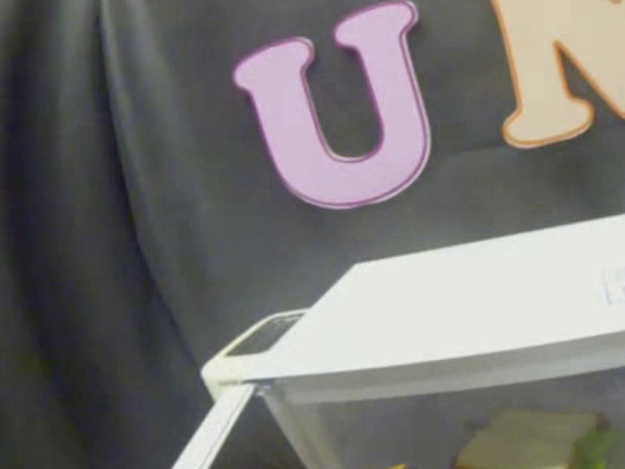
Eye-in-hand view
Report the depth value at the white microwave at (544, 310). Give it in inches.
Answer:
12.9
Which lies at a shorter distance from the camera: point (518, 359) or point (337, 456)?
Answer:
point (518, 359)
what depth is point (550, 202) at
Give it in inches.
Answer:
25.5
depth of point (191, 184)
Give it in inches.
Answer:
31.9
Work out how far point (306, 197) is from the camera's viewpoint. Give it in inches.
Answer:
30.6
